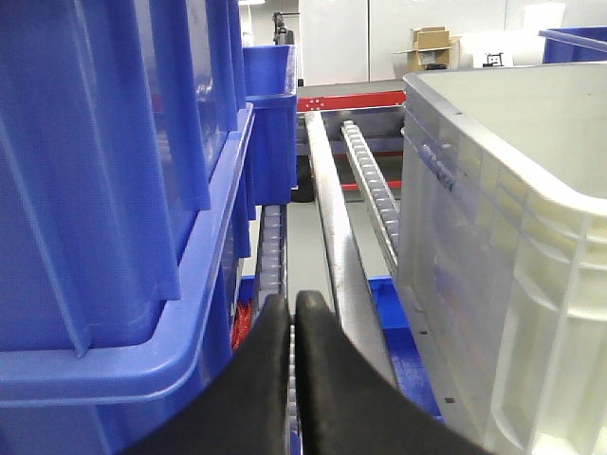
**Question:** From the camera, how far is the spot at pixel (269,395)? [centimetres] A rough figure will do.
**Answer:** 7 cm.

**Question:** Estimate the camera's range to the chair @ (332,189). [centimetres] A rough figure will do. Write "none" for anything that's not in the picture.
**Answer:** none

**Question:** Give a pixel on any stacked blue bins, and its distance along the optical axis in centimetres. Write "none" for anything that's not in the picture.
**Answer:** (105,238), 19 cm

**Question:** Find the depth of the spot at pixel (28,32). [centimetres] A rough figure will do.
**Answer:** 15 cm.

